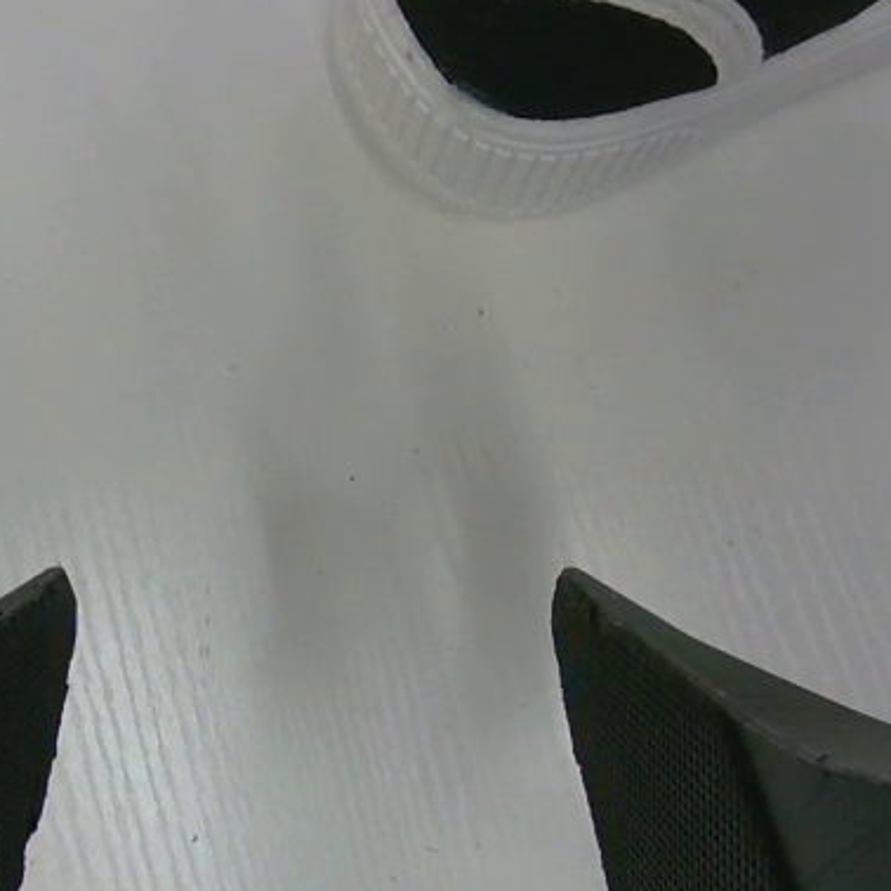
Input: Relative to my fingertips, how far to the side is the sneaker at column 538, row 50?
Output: Looks like 39 millimetres right.
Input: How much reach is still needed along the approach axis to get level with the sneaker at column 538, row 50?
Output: About 70 millimetres, forward only.
